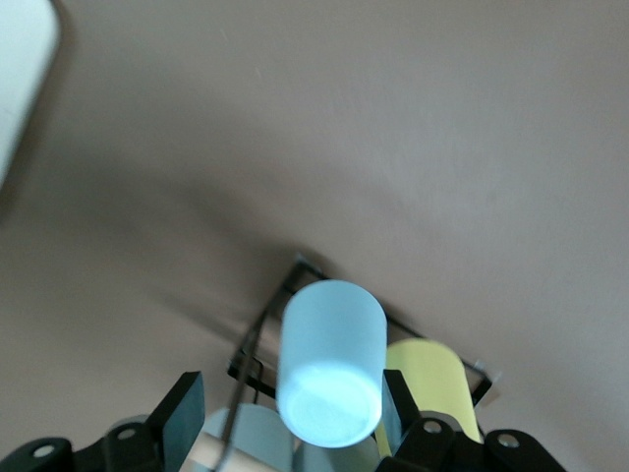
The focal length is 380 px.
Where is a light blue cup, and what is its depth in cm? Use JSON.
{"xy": [332, 349], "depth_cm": 21.3}
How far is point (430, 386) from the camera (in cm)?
24.7
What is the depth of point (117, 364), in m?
0.371
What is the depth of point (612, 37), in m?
0.306
